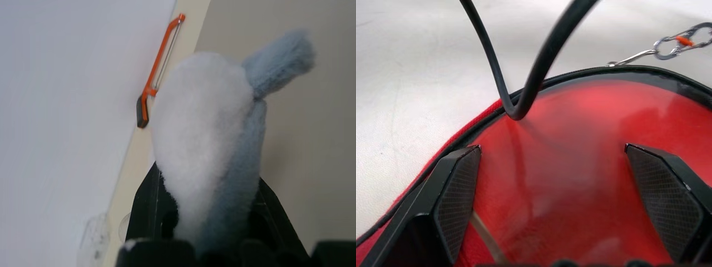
Checking: how far is the point at (113,148) from my camera right now? I need it in cm. Digits only.
Answer:
59.4
Check if the point at (245,204) is closer to camera than the point at (33,180). (Y/N)
Answer:
Y.
What's the camera depth reading for the fluffy grey-white pouch at pixel (212,145)? I need it in cm. Digits only.
Answer:
5.9
Need depth of the point at (139,199) from the camera. I need it in cm. Digits only.
Answer:
6.2
Guess how far the point at (248,92) is from the lens. I need it in cm. Digits only.
Answer:
6.3
